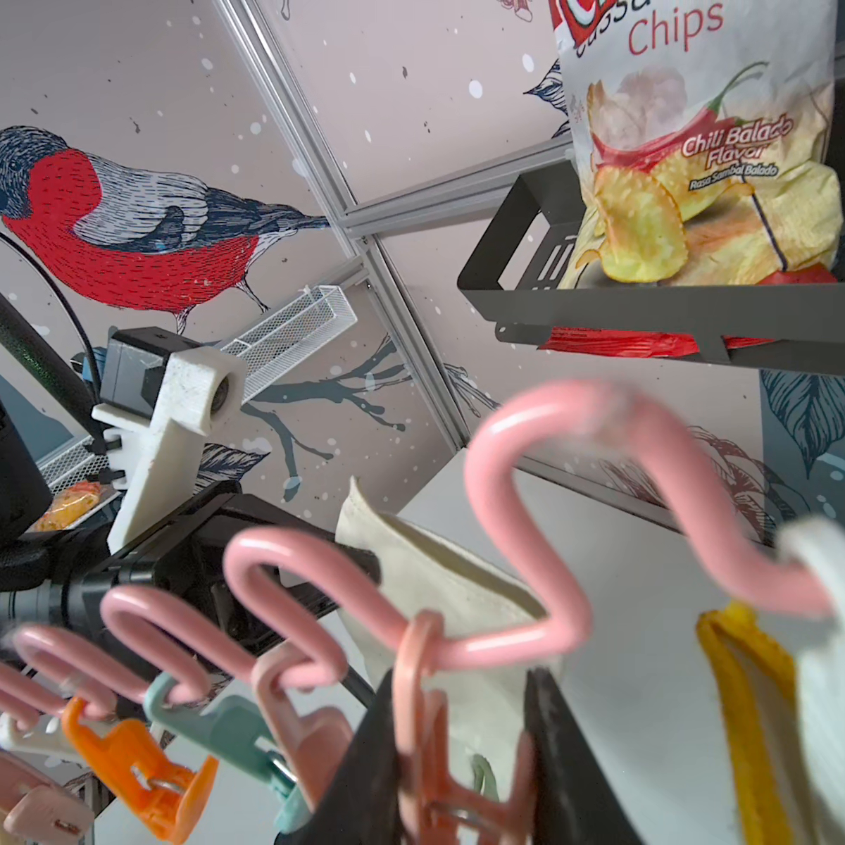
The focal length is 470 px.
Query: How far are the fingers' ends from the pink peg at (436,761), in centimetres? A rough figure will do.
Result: 2 cm in a straight line.
